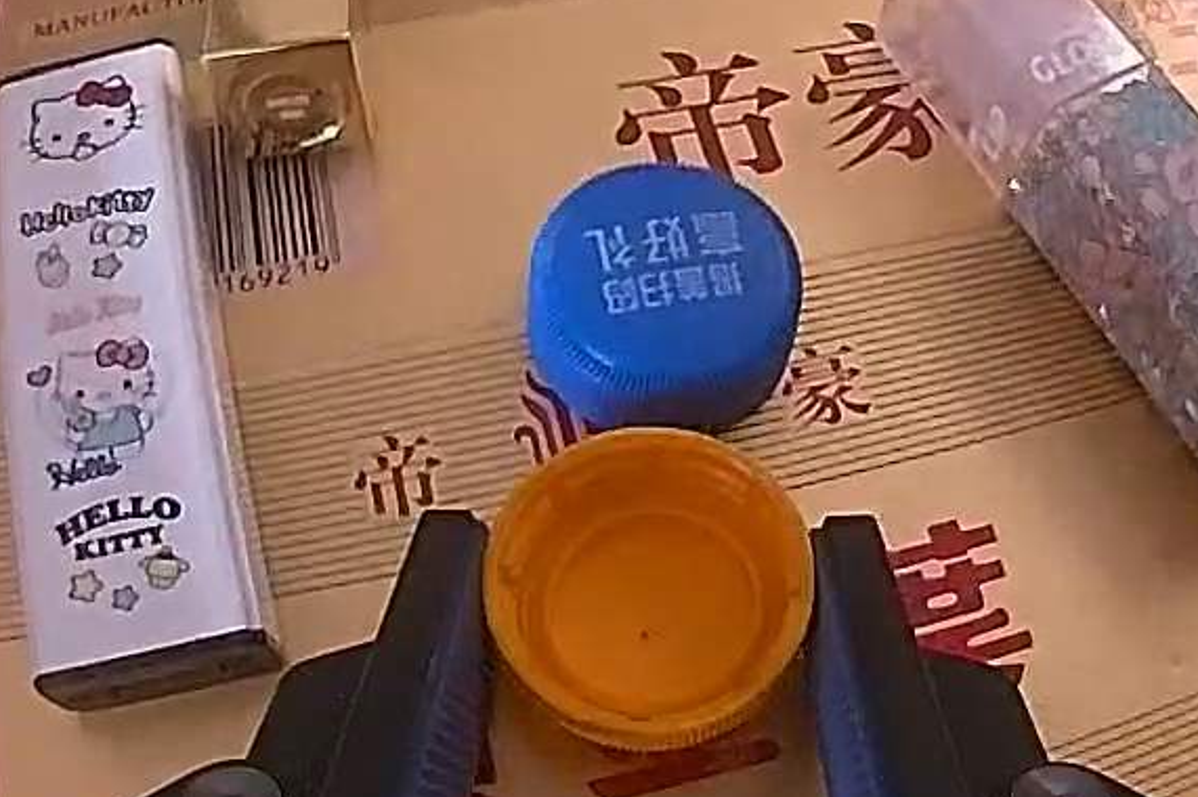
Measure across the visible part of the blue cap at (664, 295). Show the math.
Actual size ≈ 2.9 cm
Edge pixels: (525, 295), (802, 295)
Size in the image = 802 − 525 = 277 px
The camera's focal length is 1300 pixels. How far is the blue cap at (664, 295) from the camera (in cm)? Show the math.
Depth = focal length × actual size / size in the image = 1300 × 2.9 / 277 = 13.6 cm
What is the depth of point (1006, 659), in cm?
12.7
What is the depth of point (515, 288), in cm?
14.9
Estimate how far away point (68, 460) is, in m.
0.121
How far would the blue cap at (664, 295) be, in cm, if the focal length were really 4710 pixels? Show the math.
Depth = focal length × actual size / size in the image = 4710 × 2.9 / 277 = 49.3 cm
